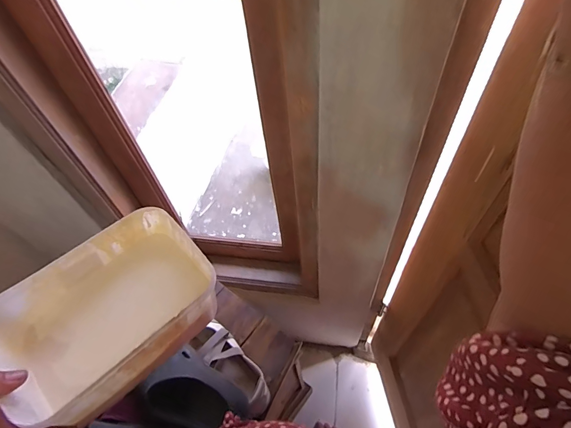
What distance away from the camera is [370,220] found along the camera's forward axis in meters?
0.611

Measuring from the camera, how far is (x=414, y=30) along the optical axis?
13.39 inches

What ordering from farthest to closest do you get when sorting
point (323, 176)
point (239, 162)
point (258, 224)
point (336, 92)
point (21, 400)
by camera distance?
point (239, 162), point (258, 224), point (323, 176), point (336, 92), point (21, 400)

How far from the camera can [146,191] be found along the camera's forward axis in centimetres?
76.4

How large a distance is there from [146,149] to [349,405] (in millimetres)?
1215

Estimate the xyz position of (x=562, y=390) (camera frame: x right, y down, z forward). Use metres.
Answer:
(0.135, 0.086, 0.179)

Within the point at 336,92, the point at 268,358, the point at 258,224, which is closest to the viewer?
the point at 336,92

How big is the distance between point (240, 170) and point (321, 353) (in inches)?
33.88

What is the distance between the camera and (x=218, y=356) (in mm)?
651

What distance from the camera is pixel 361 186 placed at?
0.546 m

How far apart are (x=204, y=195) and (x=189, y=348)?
95.4cm

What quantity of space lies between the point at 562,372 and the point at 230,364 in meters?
0.585

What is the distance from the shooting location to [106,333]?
0.370 m

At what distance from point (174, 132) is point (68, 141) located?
1.009 meters

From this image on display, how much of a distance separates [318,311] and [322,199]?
47.8 cm

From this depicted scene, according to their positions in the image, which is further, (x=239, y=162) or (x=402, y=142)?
(x=239, y=162)

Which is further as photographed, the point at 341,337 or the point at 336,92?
the point at 341,337

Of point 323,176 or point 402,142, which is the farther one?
point 323,176

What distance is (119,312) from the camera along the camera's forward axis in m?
0.380

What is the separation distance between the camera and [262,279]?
944mm

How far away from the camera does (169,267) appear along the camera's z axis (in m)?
0.393

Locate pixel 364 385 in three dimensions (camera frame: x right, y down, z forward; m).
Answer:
(0.257, 0.564, 1.189)

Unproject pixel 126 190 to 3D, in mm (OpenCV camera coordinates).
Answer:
(-324, -48, 731)
